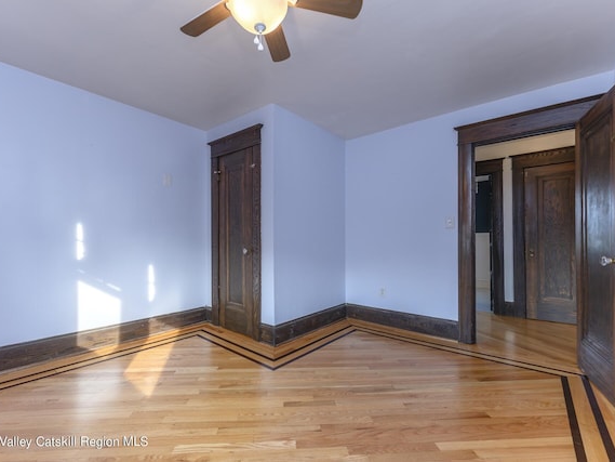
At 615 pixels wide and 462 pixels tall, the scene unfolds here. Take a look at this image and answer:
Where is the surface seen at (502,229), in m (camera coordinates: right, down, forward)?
(2.69, -0.02, 4.23)

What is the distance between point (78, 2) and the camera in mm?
1669

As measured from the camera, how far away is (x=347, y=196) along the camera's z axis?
13.2ft

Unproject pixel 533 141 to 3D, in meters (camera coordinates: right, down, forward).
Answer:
(2.77, -1.10, 3.77)

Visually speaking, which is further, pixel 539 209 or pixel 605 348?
pixel 539 209

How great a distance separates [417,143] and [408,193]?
570mm

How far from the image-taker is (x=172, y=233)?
3392 millimetres

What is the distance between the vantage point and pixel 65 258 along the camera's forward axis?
8.41 ft

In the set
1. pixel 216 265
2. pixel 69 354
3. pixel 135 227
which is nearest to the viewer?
pixel 69 354

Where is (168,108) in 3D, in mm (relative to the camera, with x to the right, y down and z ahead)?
(-1480, -1291, 3081)

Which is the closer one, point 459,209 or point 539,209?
point 459,209

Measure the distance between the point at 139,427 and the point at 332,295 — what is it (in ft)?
8.15

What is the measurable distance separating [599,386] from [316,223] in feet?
8.70

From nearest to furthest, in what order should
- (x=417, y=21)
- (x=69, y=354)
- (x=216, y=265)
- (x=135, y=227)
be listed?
(x=417, y=21)
(x=69, y=354)
(x=135, y=227)
(x=216, y=265)

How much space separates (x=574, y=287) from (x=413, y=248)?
211 cm

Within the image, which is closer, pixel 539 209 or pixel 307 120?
pixel 307 120

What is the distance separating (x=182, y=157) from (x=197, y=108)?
0.67m

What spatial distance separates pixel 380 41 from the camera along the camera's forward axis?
6.76 ft

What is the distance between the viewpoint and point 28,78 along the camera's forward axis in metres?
2.39

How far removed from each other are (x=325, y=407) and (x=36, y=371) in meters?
2.30

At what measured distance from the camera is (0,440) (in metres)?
1.52

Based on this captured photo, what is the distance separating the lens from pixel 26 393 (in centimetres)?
197

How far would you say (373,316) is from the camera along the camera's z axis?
375 centimetres
